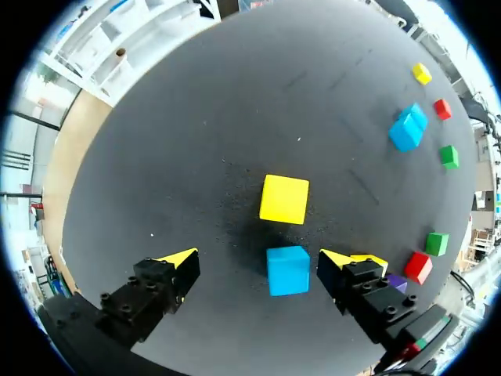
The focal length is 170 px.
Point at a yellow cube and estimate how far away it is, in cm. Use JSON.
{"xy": [283, 200], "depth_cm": 10.9}
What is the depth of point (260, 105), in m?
0.14
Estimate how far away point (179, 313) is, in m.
0.13
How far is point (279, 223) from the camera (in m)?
0.14
